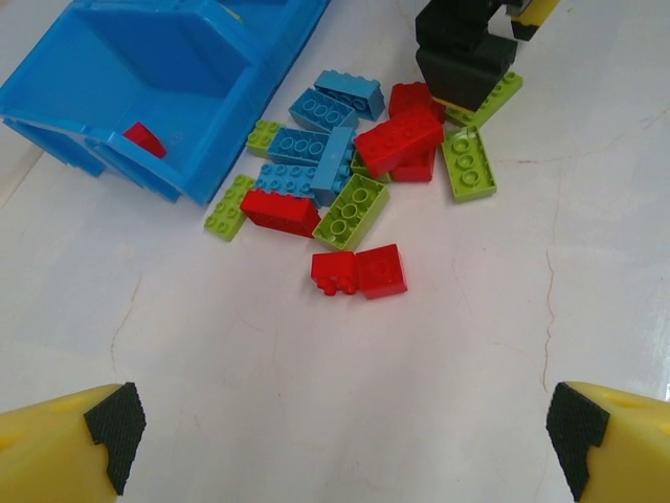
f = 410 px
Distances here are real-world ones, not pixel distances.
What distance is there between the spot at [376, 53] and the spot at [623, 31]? Somewhere around 21.7 centimetres.
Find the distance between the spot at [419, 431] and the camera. Roughly 26.7 centimetres from the viewpoint.
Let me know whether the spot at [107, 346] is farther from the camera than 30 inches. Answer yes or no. no
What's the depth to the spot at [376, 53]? 42.5 centimetres.
